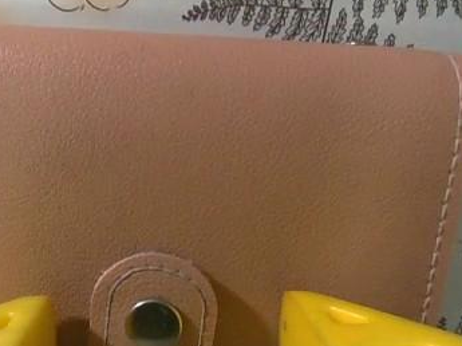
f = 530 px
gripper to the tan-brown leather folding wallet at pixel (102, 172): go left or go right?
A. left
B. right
A.
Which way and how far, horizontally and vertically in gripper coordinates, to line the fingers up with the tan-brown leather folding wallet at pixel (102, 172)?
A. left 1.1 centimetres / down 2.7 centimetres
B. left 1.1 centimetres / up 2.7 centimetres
B.
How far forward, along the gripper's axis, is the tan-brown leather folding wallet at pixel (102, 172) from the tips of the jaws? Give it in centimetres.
0.5 centimetres
